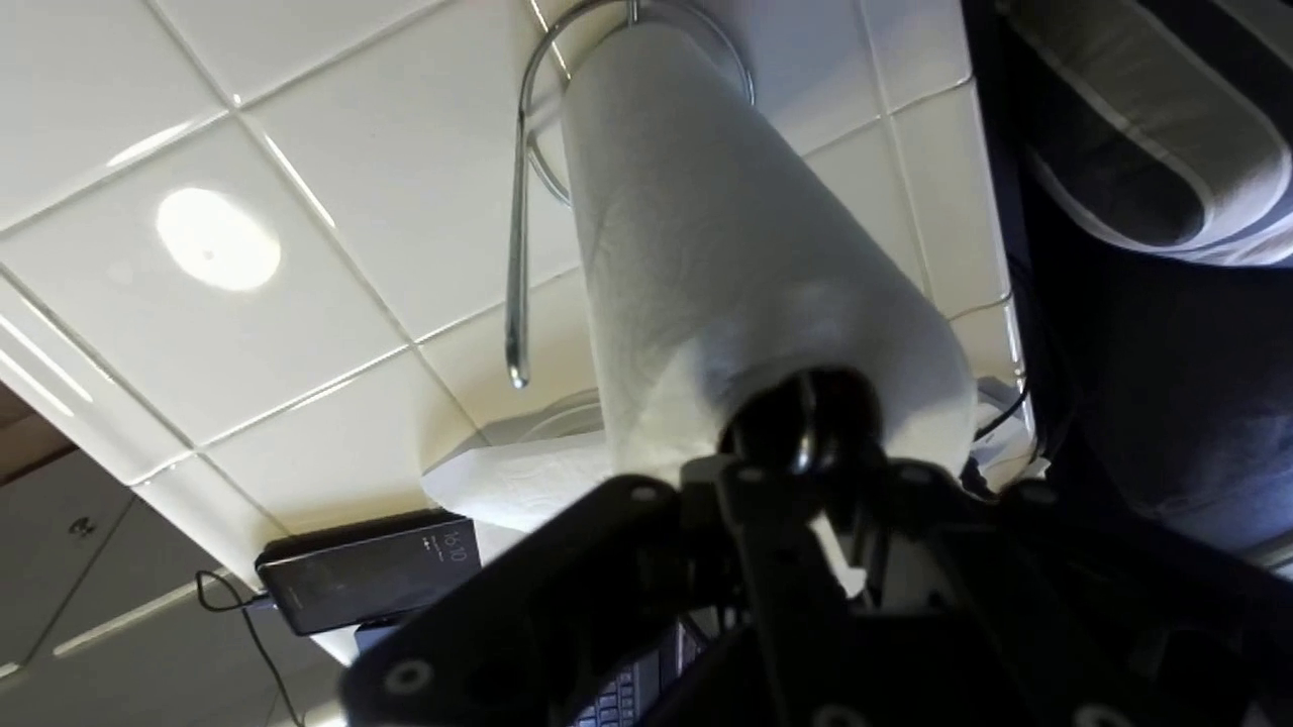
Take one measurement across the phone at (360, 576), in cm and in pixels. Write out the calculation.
True size ~ 14.6 cm
Edges: (268, 595), (478, 553)
Size in pixels = sqrt((478 - 268)**2 + (595 - 553)**2) = 214 px
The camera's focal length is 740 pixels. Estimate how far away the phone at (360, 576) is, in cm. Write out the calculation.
Depth = focal length * true size / size in pixels = 740 * 14.6 / 214 = 50.5 cm
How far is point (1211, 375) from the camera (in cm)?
81.4
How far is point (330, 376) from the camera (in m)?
0.450
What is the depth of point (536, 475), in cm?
46.7
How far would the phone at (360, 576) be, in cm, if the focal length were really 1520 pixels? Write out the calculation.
Depth = focal length * true size / size in pixels = 1520 * 14.6 / 214 = 103.7 cm
